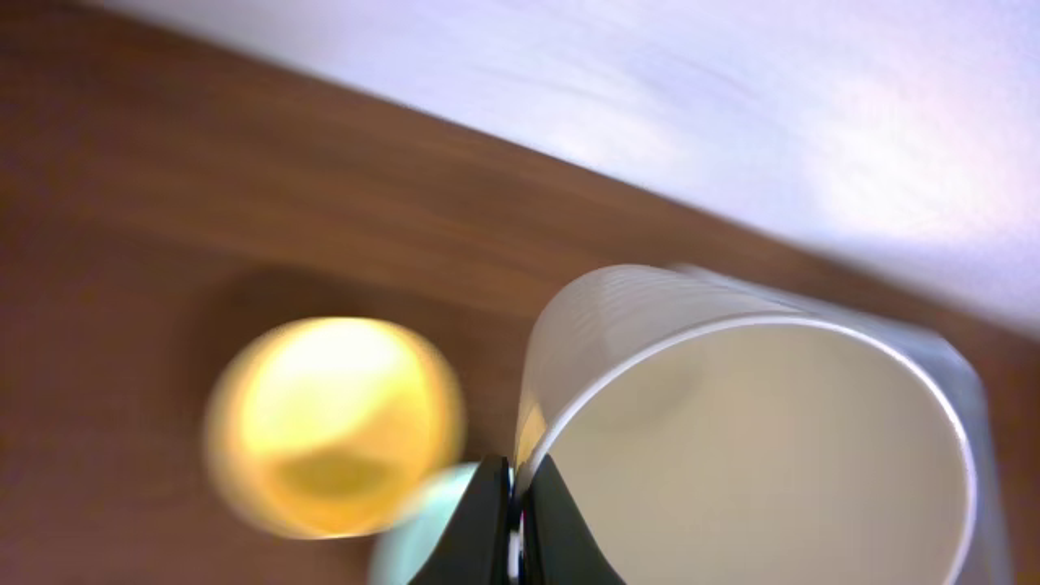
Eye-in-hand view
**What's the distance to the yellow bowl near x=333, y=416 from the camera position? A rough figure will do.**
Estimated at 34 cm.

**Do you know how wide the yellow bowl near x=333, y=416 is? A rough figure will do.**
Looks like 16 cm.

